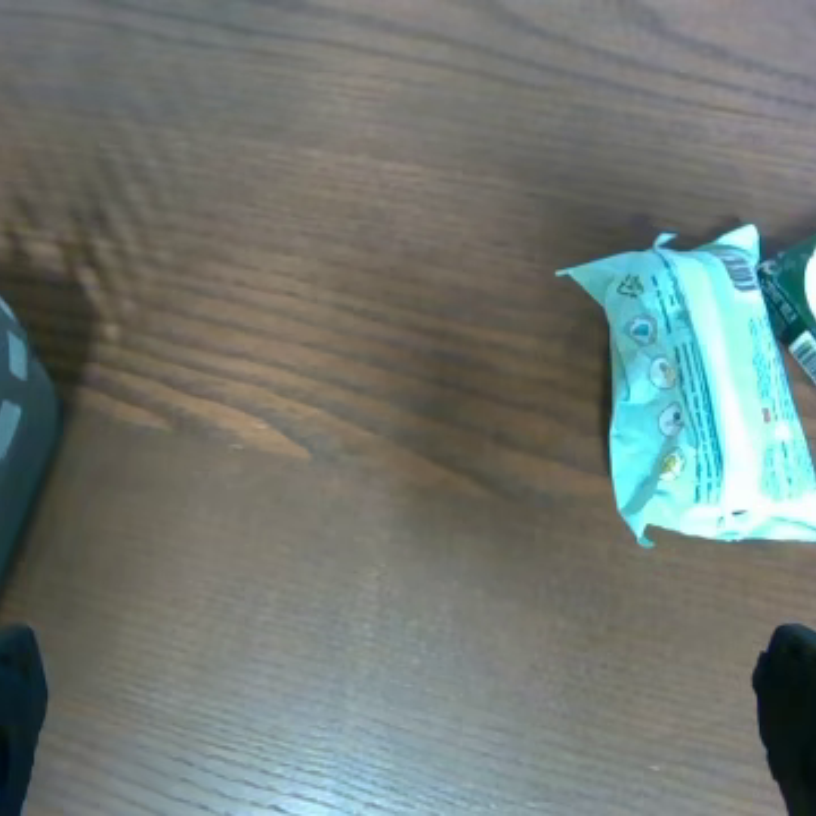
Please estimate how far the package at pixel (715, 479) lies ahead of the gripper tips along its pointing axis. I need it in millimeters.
144
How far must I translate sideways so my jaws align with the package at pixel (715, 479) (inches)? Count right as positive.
4.3
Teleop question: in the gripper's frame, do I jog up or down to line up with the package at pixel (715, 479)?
down
